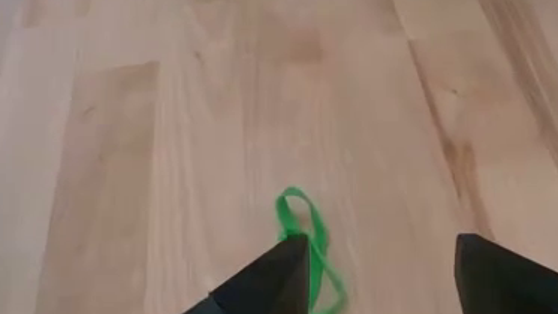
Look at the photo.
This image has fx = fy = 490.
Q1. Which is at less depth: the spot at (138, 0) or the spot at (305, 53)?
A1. I'd say the spot at (305, 53).

